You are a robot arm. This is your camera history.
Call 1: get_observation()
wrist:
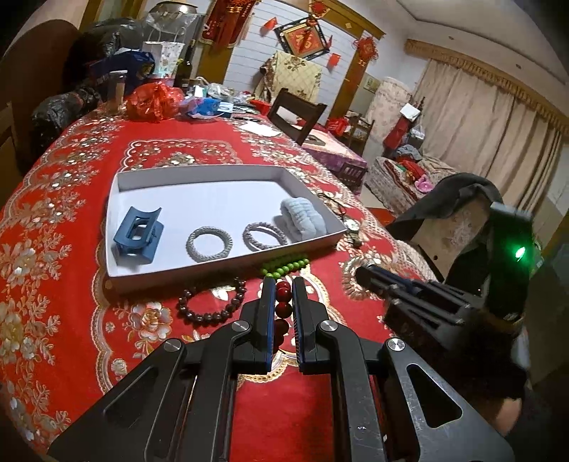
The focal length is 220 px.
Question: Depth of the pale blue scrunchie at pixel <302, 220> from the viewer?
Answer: I'd estimate 13.0 in.

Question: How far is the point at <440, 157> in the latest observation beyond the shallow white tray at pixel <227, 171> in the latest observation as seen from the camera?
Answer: Depth difference is 82.8 in.

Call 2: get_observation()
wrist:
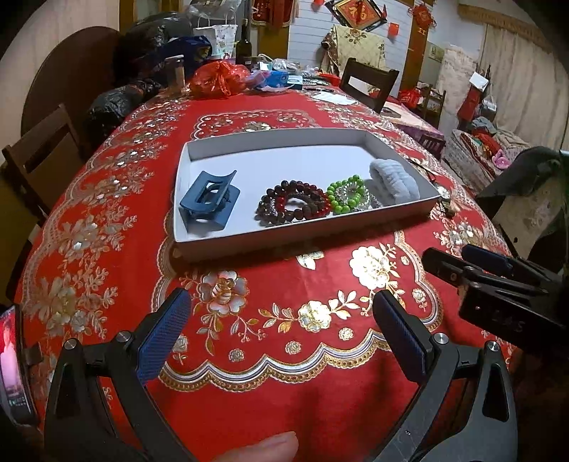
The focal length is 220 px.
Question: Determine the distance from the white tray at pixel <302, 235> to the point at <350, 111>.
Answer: That's roughly 22.0 in.

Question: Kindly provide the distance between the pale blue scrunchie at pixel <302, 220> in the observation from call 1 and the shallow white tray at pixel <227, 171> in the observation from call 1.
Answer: ~7.1 in

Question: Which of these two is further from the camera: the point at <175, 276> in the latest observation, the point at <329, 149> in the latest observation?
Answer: The point at <329, 149> in the latest observation is more distant.

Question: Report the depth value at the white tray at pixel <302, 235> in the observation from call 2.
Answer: Its depth is about 8.5 in.

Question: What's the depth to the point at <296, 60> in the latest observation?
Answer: Around 83.6 in.

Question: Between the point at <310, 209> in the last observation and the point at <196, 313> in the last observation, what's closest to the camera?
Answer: That would be the point at <196, 313> in the last observation.

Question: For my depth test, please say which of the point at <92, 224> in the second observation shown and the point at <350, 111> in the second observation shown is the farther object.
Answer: The farther one is the point at <350, 111> in the second observation shown.

